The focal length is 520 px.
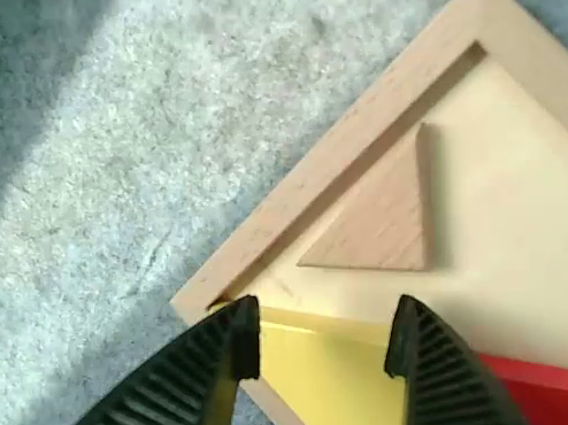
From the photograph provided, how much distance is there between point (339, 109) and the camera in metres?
0.13

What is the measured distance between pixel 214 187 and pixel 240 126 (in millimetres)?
20

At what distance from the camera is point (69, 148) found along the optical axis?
6.82 inches

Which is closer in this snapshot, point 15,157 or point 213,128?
point 213,128

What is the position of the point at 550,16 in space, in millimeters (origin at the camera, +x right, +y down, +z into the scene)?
(55, -40, 106)

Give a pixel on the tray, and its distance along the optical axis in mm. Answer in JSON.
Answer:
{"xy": [315, 183], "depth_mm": 127}

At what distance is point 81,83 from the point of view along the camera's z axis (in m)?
0.16

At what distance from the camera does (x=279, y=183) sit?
0.13 m

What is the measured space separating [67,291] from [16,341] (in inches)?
1.68

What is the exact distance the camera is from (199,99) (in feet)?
0.48

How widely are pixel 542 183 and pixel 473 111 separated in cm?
2.2

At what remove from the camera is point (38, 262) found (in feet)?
0.64

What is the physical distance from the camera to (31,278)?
0.651 feet

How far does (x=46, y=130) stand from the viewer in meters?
0.18

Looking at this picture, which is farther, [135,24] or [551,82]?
[135,24]

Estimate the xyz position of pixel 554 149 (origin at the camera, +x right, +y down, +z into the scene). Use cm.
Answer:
(5.7, -1.3, 10.9)

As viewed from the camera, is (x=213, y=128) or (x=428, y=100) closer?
(x=428, y=100)

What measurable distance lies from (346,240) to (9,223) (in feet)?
0.44
